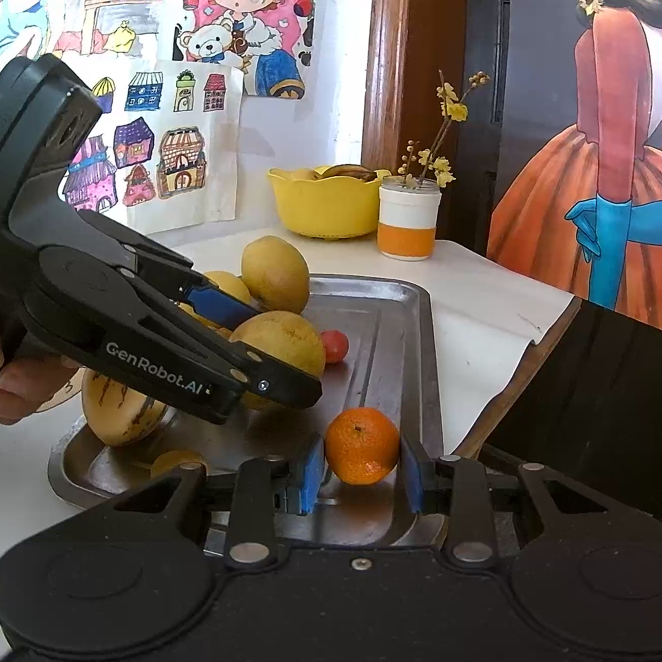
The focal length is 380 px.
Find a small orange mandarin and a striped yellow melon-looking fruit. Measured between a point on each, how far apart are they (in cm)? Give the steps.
Small orange mandarin: at (363, 444), depth ≈ 13.6 cm
Striped yellow melon-looking fruit: at (121, 410), depth ≈ 16.1 cm
Difference in the image plane ≈ 12.1 cm
Depth difference = 16.1 − 13.6 = 2.5 cm
Total distance = √(difference in the image plane² + depth difference²) = √(12.1² + 2.5²) = 12.4 cm
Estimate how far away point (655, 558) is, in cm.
4.4
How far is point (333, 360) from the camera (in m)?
0.257
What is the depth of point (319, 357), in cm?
20.0
